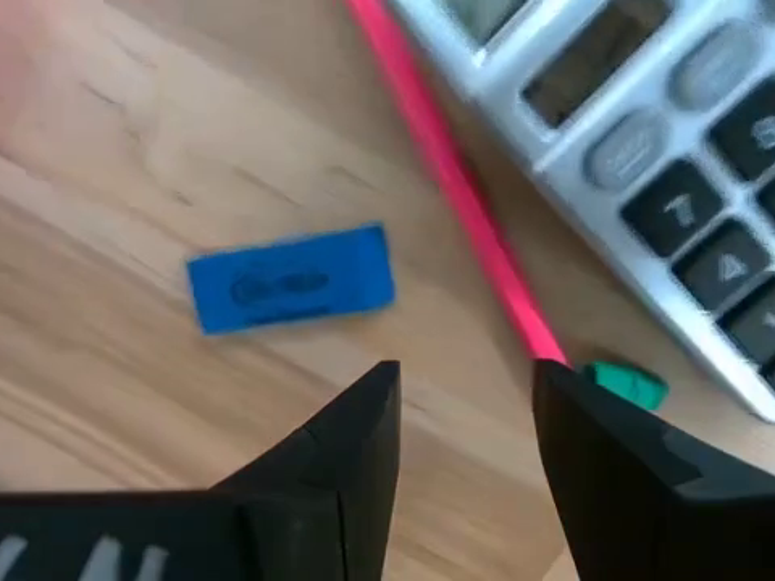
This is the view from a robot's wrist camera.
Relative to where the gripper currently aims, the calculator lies six centimetres right and four centimetres up.
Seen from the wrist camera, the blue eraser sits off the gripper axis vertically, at one centimetre up.
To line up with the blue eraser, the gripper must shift left.
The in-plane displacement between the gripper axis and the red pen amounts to zero centimetres left and four centimetres up.
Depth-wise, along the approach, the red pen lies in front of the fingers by three centimetres.
